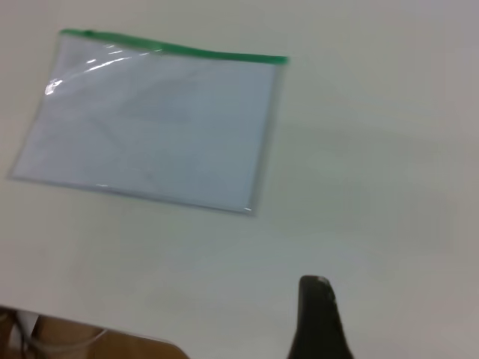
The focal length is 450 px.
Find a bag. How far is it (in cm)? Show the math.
Position in the image: (156, 120)
Edge pixels: (41, 101), (266, 136)
Apparent size = sqrt((266 - 41)**2 + (136 - 101)**2) = 228 px
Actual size ~ 31.4 cm
Distance = focal length * actual size / apparent size = 450 * 31.4 / 228 = 62.0 cm
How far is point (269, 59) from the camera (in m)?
0.62
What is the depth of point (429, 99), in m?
0.56
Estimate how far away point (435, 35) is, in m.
0.60
